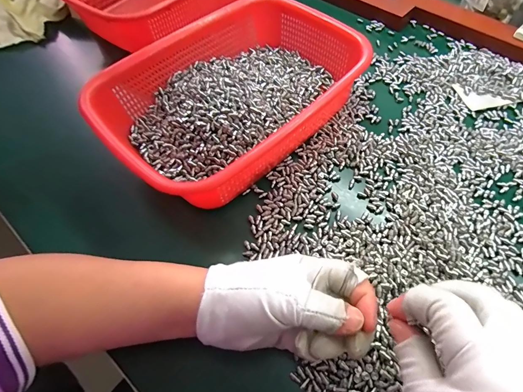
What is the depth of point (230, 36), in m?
0.32
